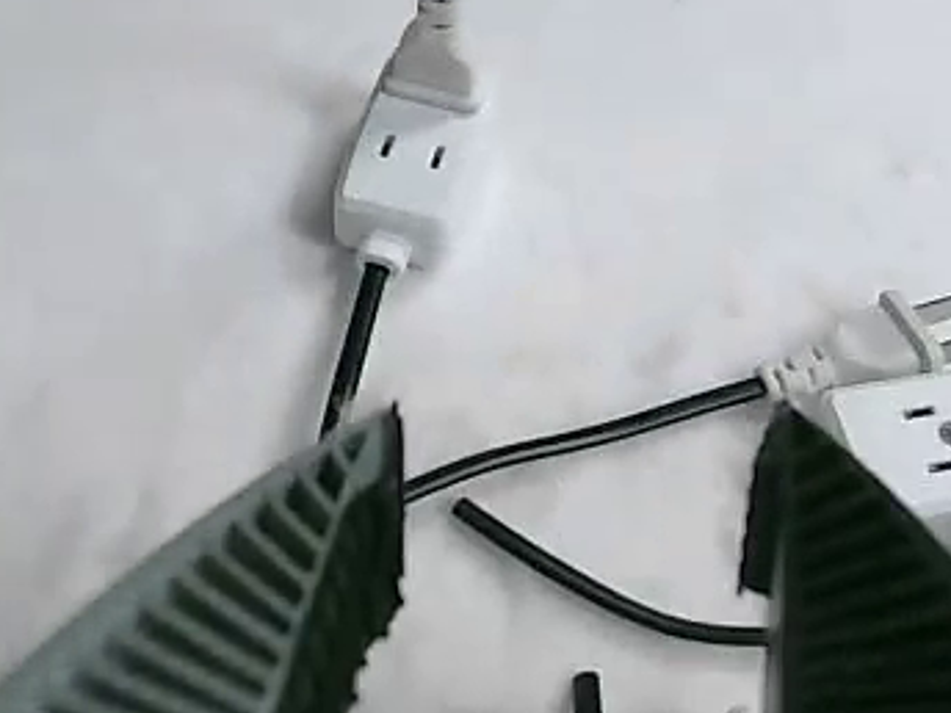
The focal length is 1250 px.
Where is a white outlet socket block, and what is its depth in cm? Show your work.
Location: (416, 172)
Edge pixels: (398, 245), (432, 105)
Apparent size = sqrt((432 - 398)**2 + (245 - 105)**2) = 144 px
Real size ~ 3.4 cm
Distance from the camera = focal length * real size / apparent size = 1250 * 3.4 / 144 = 29.5 cm
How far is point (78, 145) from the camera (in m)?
0.301
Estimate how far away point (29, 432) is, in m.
0.257
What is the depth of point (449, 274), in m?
0.285
